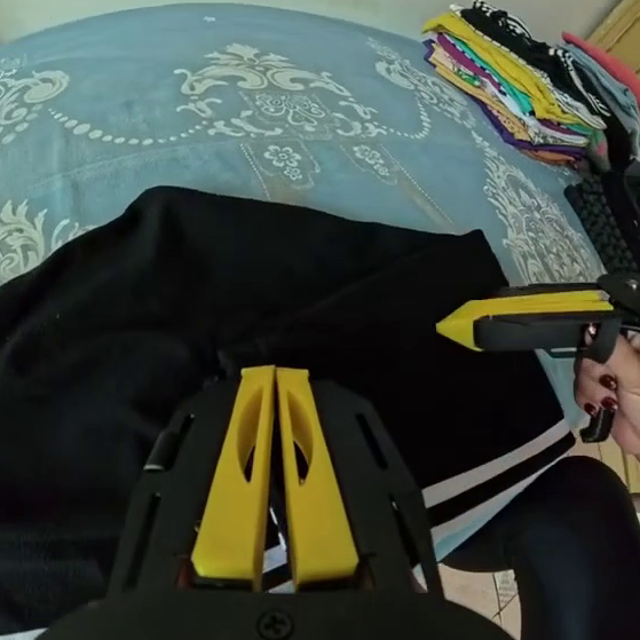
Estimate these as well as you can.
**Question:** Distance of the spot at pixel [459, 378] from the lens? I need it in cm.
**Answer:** Close to 30.8 centimetres.

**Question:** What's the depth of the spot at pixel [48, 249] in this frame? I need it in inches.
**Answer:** Around 9.6 inches.

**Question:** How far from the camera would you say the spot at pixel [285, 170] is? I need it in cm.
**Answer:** About 38.1 centimetres.

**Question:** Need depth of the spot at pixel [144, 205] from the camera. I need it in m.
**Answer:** The camera is 0.262 metres from the spot at pixel [144, 205].

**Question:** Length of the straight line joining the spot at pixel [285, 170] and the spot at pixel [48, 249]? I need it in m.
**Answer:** About 0.280 metres apart.

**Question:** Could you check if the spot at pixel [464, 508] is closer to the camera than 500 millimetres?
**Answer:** yep

